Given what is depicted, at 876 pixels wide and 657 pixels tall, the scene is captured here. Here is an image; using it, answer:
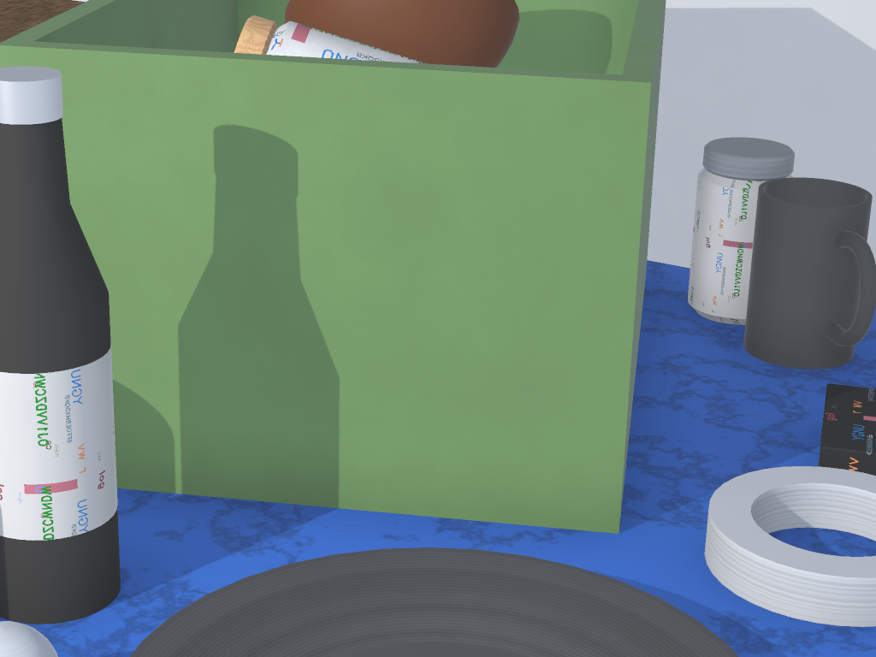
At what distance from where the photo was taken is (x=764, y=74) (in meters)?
1.331

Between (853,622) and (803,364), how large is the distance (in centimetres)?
31.1

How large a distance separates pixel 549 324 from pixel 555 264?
29 millimetres

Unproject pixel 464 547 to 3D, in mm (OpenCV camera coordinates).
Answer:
(13, 103, 809)

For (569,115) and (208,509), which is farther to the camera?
(208,509)

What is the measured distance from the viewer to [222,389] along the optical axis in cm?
83.1

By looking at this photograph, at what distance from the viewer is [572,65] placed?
1.142 metres

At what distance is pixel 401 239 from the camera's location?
79.2 cm

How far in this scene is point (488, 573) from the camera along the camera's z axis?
750mm

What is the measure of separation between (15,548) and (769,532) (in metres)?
0.356

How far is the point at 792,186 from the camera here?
106.5 cm

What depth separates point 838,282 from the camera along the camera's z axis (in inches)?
40.23

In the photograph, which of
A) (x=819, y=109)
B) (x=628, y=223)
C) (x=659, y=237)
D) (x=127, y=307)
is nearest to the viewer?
(x=628, y=223)

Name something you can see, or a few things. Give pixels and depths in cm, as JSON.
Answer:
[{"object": "mug", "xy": [810, 274], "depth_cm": 101.8}]

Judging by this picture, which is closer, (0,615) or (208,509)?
(0,615)

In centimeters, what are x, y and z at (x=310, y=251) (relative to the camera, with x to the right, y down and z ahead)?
(-5.9, -3.6, 80.0)

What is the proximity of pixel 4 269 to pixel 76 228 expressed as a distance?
0.112 feet

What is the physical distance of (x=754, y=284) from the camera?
1.048 meters
